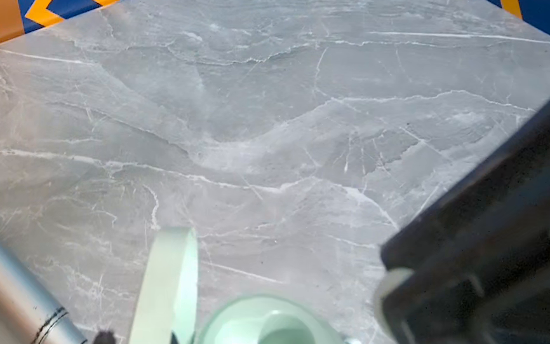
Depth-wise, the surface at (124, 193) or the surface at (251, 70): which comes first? surface at (124, 193)
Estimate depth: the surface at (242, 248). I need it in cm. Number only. 36
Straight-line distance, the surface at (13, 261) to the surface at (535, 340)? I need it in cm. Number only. 28
